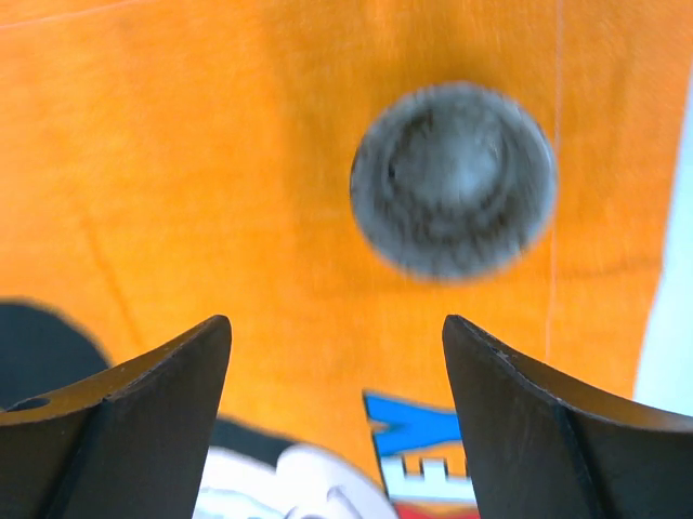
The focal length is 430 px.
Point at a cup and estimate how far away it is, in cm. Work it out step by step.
Position in the image: (453, 178)
Opposite edges: (373, 247), (531, 117)
Size in pixels = √((531 - 373)² + (247 - 117)²) = 205 px
Actual size ≈ 8.5 cm
Distance from the camera = focal length × actual size / size in pixels = 430 × 8.5 / 205 = 17.8 cm
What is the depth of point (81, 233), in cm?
23.9
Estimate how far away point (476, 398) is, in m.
0.112
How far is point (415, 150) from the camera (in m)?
0.186
